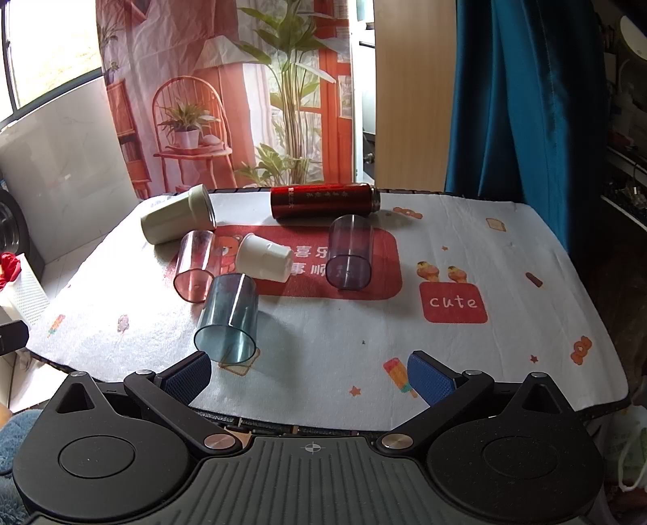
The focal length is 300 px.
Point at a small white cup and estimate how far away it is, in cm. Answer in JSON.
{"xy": [265, 262], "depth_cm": 40.5}
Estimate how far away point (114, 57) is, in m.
0.894
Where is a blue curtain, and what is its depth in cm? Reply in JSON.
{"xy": [525, 100], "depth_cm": 37.6}
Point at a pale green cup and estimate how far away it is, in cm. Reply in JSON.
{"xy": [175, 217], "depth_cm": 49.8}
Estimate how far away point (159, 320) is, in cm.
39.2
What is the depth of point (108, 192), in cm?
151.5
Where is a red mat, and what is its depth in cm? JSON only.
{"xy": [388, 282], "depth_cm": 42.0}
